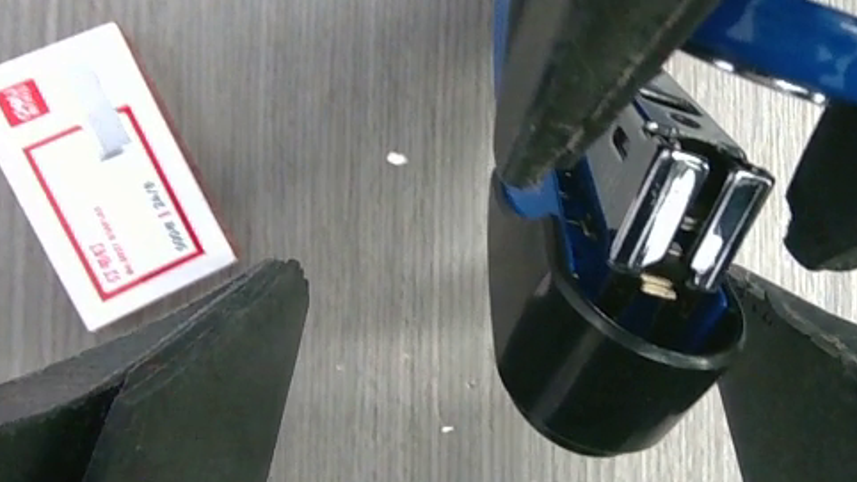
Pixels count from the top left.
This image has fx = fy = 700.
the white-and-red box est. width (cm): 4
the white-and-red box estimated length (cm): 7
depth of the white-and-red box (cm): 17
